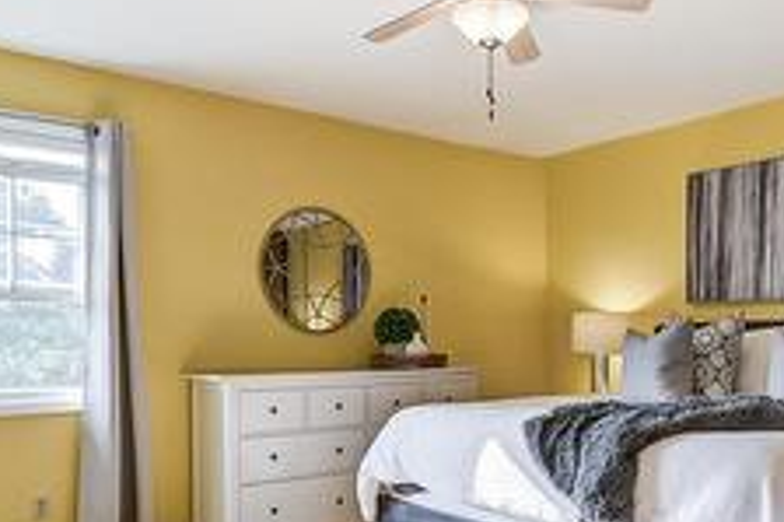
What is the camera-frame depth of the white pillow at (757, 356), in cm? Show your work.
Edge pixels: (762, 328), (754, 394)
Actual span parallel to the image plane ≈ 31.6 cm
Span in the image = √((762 − 754)² + (394 − 328)²) = 66 px
Focal length ≈ 810 px
Depth = focal length × actual span ÷ span in the image = 810 × 31.6 ÷ 66 = 387.8 cm
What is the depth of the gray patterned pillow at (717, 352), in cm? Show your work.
Edge pixels: (719, 319), (713, 396)
Actual span parallel to the image plane ≈ 36.8 cm
Span in the image = √((719 − 713)² + (396 − 319)²) = 77 px
Depth = focal length × actual span ÷ span in the image = 810 × 36.8 ÷ 77 = 387.1 cm
